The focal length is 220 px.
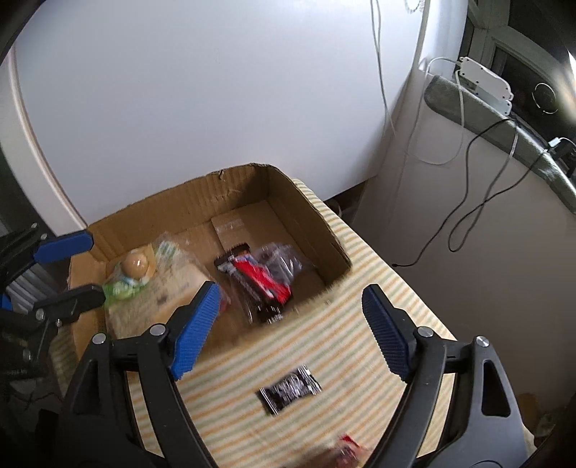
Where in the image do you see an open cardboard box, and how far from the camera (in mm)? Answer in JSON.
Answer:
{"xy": [310, 212], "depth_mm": 215}

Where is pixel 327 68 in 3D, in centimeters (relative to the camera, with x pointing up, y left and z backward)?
(22.3, -5.4, -25.0)

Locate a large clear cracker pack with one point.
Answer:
(158, 306)

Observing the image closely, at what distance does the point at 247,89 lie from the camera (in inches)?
8.49

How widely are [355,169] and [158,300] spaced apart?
46.1cm

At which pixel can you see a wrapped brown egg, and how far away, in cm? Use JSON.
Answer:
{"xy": [136, 265], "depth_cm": 16.2}

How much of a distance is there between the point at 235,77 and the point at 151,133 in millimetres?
108

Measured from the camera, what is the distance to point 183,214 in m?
0.243

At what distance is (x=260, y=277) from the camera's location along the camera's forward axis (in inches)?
6.81

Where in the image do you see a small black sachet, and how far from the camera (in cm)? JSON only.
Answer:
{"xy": [290, 389], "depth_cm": 15.4}

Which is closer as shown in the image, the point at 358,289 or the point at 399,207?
the point at 358,289

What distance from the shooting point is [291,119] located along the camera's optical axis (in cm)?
28.7

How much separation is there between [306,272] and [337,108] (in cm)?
26.4

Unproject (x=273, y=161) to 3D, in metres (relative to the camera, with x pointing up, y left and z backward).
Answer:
(0.100, 0.023, -0.323)

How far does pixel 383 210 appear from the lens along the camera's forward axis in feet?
1.958

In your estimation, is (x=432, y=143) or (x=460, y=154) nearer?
(x=460, y=154)

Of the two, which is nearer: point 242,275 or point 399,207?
point 242,275

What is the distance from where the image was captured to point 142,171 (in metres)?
0.204

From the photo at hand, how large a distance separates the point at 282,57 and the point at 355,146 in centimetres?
26.3

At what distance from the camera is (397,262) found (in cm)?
61.4

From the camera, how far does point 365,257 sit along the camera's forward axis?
24.9 cm
